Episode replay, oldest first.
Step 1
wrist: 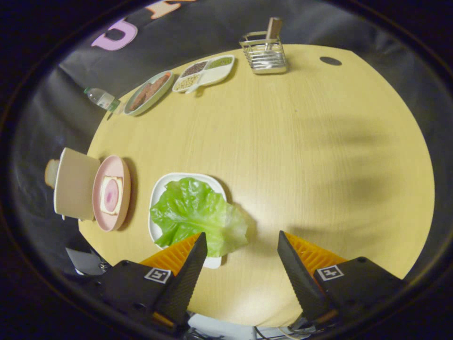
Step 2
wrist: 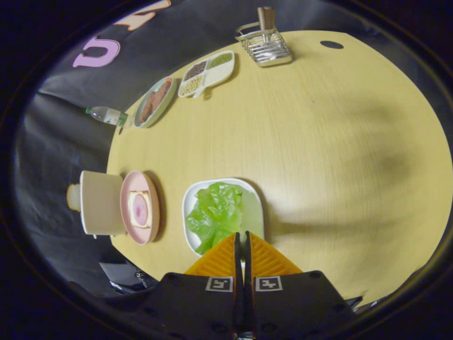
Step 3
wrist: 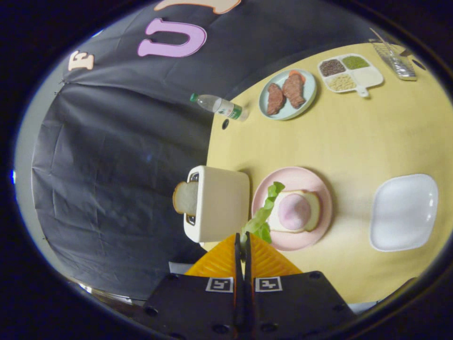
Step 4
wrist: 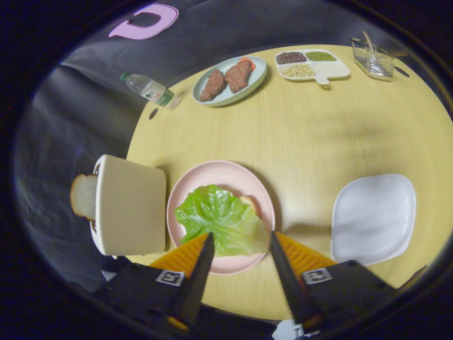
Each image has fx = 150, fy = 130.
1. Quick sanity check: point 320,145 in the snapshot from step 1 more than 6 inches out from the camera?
yes
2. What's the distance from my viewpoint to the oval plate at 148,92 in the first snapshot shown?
~16.0 inches
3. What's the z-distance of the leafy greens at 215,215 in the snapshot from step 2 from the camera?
~7.8 inches
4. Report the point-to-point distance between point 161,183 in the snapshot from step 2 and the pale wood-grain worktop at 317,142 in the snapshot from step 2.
~12.8 inches
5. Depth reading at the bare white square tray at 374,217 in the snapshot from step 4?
~5.0 inches
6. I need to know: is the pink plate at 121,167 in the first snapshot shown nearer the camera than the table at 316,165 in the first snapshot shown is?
no
